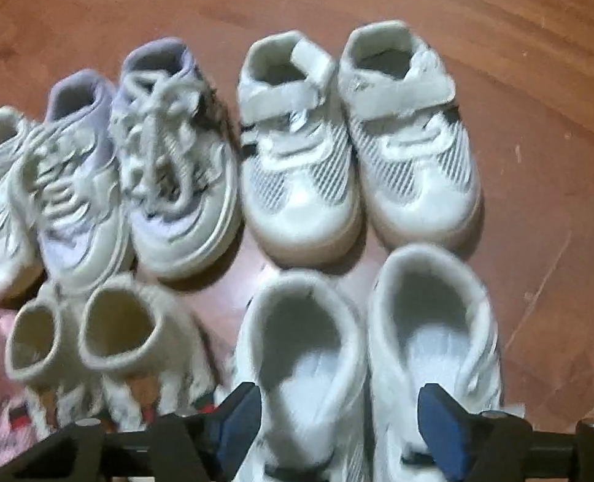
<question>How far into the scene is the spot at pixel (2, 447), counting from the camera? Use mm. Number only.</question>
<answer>223</answer>
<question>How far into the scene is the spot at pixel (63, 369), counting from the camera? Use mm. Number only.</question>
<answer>207</answer>
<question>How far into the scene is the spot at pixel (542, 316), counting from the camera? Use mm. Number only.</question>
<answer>242</answer>
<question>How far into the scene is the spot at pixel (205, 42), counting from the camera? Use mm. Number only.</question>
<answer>395</answer>
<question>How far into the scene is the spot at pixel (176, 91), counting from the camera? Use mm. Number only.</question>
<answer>253</answer>
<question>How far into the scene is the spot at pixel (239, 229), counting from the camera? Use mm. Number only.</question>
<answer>284</answer>
